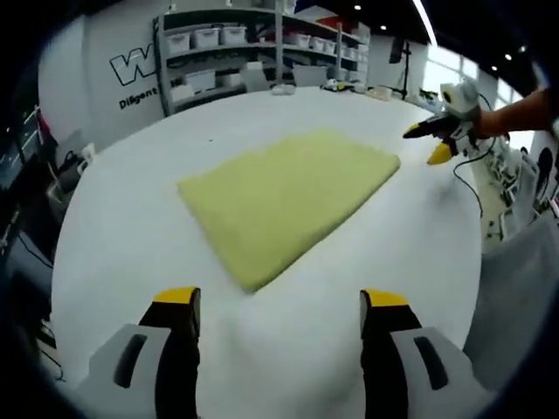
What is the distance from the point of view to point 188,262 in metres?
0.181

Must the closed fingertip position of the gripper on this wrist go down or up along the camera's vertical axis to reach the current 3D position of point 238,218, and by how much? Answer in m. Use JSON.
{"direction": "up", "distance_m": 0.039}

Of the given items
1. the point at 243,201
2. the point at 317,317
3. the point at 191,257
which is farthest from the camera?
the point at 243,201

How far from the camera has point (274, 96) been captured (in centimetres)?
85.1

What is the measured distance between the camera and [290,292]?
15.9 cm

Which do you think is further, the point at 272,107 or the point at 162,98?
the point at 162,98

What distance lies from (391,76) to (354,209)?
17.508ft

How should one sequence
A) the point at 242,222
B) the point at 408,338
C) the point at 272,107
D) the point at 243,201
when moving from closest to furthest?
the point at 408,338 → the point at 242,222 → the point at 243,201 → the point at 272,107

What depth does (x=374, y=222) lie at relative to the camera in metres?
0.219

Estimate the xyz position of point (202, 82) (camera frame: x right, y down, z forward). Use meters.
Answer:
(-0.959, -1.501, 1.674)

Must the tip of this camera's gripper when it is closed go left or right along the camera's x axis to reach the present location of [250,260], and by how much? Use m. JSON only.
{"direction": "left", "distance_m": 0.030}

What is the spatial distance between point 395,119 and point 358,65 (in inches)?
163.88

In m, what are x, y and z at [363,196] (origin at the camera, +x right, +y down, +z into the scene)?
(0.118, -0.018, 0.253)

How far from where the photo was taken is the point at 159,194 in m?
0.269

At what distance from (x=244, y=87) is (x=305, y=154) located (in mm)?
2072

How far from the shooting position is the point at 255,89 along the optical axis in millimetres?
1816

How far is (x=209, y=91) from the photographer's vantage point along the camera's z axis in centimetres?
165.1

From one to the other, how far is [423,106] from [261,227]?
11.216 feet

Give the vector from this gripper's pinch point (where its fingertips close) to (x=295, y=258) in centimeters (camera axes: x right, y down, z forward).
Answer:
(1.5, 0.1, 6.1)

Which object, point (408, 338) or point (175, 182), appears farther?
point (175, 182)

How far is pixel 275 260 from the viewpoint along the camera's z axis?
0.593ft

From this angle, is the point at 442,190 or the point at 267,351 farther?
the point at 442,190

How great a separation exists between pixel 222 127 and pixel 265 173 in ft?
1.018

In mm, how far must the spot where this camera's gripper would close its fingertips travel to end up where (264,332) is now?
56

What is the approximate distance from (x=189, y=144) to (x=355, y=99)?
93.8 cm

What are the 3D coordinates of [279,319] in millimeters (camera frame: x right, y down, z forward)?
(-3, 96, 140)

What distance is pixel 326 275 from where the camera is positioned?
0.171 m
